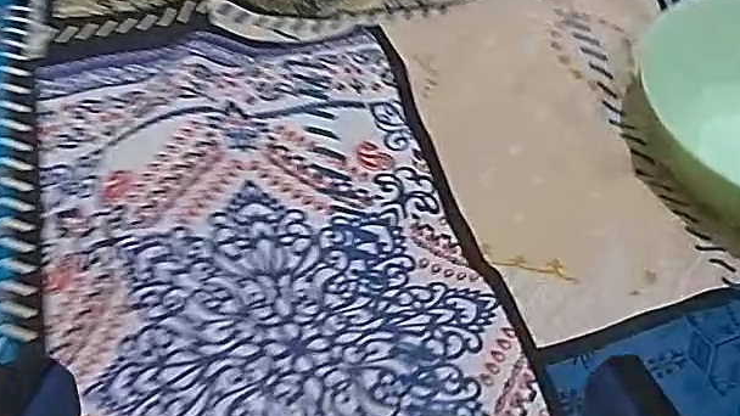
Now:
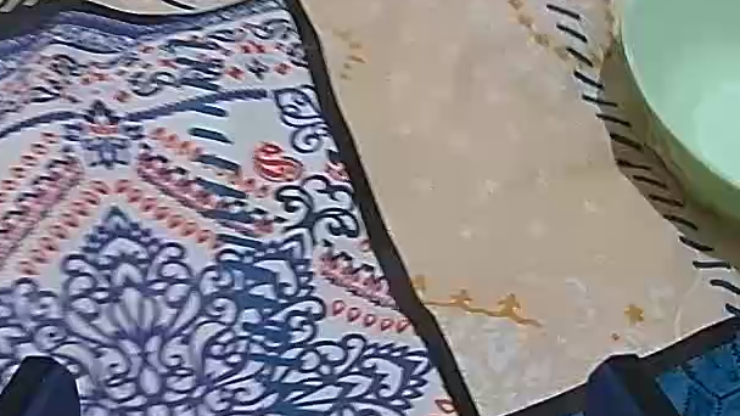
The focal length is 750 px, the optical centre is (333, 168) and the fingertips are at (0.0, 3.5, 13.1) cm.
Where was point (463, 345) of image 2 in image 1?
[520, 292]
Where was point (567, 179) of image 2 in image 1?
[596, 180]
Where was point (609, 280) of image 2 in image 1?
[629, 252]
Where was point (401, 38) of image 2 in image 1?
[467, 68]
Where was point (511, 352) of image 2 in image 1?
[557, 299]
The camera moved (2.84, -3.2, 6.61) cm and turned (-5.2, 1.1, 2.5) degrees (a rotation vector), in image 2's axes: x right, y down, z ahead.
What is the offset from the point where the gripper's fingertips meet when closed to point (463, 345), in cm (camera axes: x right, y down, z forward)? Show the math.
Same point in image 1: (520, 292)
Lens distortion: small
Without the rotation = (520, 292) rotated by (5.2, -1.1, -2.5) degrees = (507, 215)
Shift in y = 215 - 345 = -130 px
Pixels from centre = 215 - 168 = 47 px
Depth = (focal length × move down - pixels from centre × move ahead) / shift = (750 × (-3.2) - 47 × 6.61) / (-130) = (-2400 - 310.67) / (-130) = -2710.67 / (-130) = 20.9 cm
Right of the camera ≈ 3.7 cm
Down from the camera ≈ 5.1 cm
From the fingertips = (right, down, depth) - fingertips = (3.7, 5.1, 20.9) - (0.0, 3.5, 13.1) = (3.7, 1.6, 7.8) cm
If I closed now, would that point be between the fingertips? no
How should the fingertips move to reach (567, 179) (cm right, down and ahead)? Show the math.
Same point in image 1: (596, 180)
Lens distortion: small
Without the rotation = (596, 180) rotated by (5.2, -1.1, -2.5) degrees = (580, 101)
Shift in y = 101 - 179 = -78 px
Pixels from centre = 101 - 168 = -67 px
Depth = (focal length × move down - pixels from centre × move ahead) / shift = (750 × (-3.2) - (-67) × 6.61) / (-78) = (-2400 - (-442.87)) / (-78) = -1957.13 / (-78) = 25.1 cm
Right of the camera ≈ 8.1 cm
Down from the camera ≈ 0.4 cm
From the fingertips = (right, down, depth) - fingertips = (8.1, 0.4, 25.1) - (0.0, 3.5, 13.1) = (8.1, -3.1, 12.0) cm
If I closed now, would that point be between the fingertips? no
